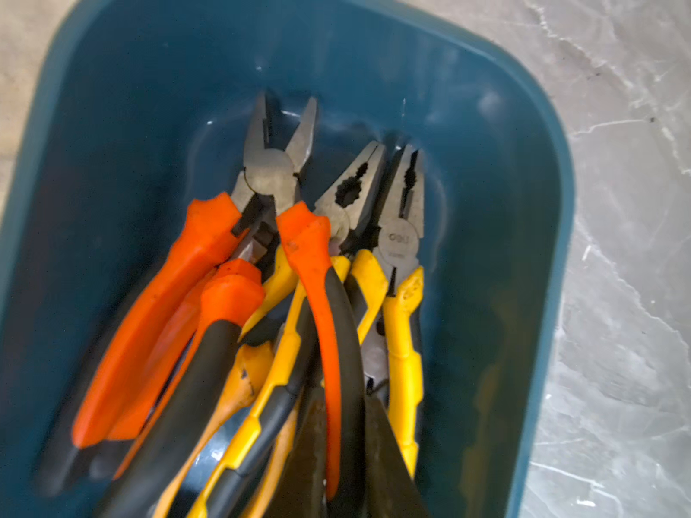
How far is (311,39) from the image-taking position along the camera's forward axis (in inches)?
3.87

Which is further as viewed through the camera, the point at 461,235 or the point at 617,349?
the point at 617,349

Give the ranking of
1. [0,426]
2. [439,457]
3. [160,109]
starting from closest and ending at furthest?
[0,426] < [160,109] < [439,457]

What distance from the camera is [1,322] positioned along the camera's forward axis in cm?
7.3

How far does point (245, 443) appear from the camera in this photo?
10.1 centimetres

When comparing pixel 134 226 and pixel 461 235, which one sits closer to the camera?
pixel 134 226

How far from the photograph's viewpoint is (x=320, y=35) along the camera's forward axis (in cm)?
9.6

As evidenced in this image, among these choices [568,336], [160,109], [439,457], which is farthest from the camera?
[568,336]

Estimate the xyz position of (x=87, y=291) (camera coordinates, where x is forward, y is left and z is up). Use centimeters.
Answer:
(9.6, 8.7, -1.0)

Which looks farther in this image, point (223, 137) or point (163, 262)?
point (223, 137)

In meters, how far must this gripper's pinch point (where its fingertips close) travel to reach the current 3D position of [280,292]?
0.045

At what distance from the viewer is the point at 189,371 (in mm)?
93

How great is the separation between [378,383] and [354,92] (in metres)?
0.125

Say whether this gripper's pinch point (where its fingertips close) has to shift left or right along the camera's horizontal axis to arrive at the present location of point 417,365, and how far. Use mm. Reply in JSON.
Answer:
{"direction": "right", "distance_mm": 32}

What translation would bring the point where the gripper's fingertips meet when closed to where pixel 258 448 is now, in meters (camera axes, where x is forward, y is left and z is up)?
(0.005, 0.029, -0.014)

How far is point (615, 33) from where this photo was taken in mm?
178

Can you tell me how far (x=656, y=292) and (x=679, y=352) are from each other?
4.1cm

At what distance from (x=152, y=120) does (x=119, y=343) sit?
7.6cm

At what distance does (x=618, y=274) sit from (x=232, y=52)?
24.2cm

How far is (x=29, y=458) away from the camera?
85mm

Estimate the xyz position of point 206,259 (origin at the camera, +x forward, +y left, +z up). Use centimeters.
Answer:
(9.9, 4.8, 0.0)

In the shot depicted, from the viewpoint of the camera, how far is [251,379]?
111 mm

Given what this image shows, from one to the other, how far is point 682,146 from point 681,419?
0.167 meters

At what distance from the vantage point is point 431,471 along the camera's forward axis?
0.133 metres

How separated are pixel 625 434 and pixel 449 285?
0.161m

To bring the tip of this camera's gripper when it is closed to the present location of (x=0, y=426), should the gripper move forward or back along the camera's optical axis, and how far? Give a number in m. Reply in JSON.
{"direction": "back", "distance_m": 0.020}

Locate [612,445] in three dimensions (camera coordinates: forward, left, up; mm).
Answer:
(188, -167, -109)
